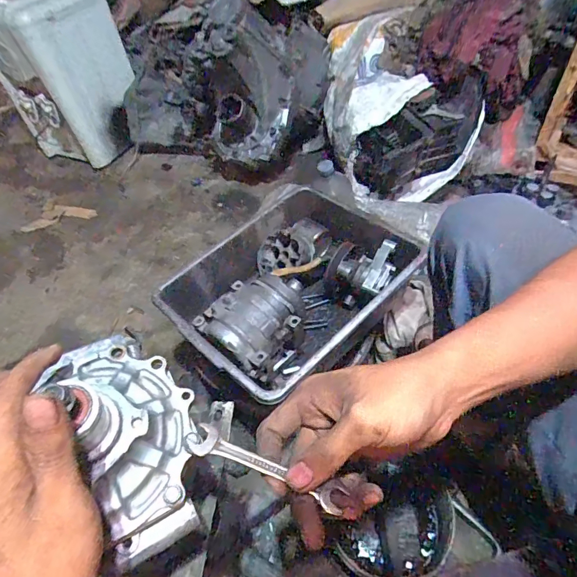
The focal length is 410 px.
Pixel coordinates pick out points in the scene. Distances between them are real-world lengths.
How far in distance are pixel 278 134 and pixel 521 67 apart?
64.3cm

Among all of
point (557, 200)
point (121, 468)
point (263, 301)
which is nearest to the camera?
point (121, 468)

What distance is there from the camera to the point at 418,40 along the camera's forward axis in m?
1.078

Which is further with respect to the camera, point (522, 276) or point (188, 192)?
point (188, 192)

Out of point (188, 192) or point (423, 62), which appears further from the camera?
point (188, 192)

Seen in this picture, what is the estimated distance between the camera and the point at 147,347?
974mm

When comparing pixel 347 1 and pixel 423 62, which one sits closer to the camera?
pixel 423 62

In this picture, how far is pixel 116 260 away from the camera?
116.2cm

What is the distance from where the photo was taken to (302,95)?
45.85 inches

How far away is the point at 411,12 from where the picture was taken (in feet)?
3.518

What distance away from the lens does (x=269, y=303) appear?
64.7cm

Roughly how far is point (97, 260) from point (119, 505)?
1042mm

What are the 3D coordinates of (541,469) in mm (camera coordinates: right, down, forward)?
(256, 184, 413)

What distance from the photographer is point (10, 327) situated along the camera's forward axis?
104.9 centimetres

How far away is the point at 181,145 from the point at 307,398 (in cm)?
124.7

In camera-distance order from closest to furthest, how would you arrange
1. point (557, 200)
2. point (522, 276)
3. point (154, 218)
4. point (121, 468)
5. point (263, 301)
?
point (121, 468) → point (263, 301) → point (522, 276) → point (557, 200) → point (154, 218)

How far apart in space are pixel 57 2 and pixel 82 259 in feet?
2.426

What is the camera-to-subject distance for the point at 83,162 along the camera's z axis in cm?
146.1

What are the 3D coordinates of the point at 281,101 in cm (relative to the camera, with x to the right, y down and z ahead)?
(-2.1, -52.3, 114.3)

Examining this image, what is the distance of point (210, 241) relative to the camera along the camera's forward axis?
1.155 meters

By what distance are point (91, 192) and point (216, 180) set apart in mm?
426

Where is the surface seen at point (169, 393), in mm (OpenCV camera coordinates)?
(-85, 74, 289)

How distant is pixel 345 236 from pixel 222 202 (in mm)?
538
